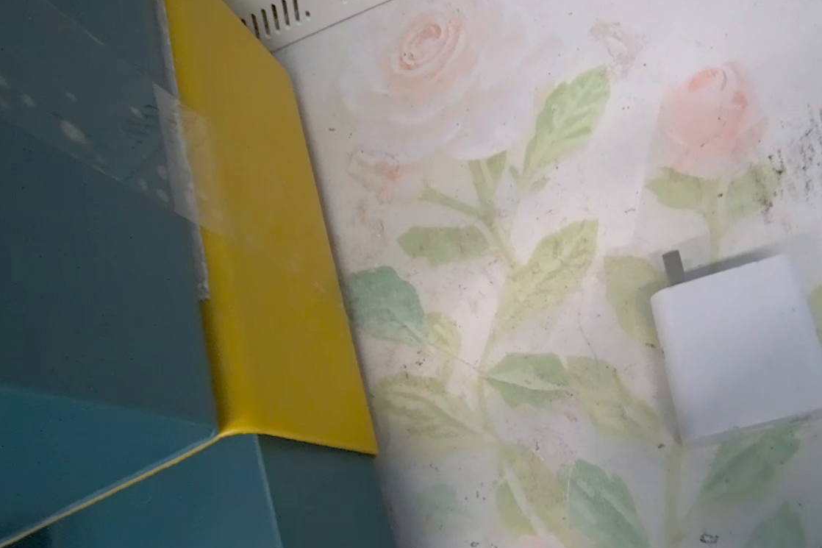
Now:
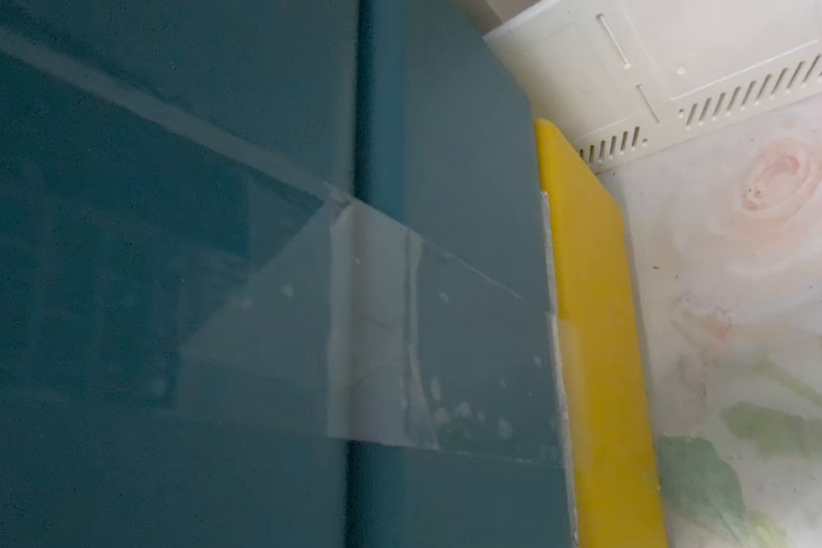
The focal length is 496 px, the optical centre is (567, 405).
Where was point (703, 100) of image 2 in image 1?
out of view
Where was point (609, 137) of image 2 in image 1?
[267, 6]
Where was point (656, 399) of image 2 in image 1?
[342, 243]
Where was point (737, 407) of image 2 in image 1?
[411, 233]
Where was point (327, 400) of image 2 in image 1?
out of view
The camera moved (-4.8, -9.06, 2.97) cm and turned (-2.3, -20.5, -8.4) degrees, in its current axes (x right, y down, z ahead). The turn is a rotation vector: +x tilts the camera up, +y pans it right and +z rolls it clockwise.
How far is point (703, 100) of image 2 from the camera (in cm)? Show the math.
Same point in image 1: out of view, so can't triangulate
Depth by eye: about 22.1 cm
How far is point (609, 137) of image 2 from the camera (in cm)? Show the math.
Same point in image 1: (267, 6)
Lens distortion: small, but non-square pixels can throw off triangulation
Depth by eye: about 24.6 cm
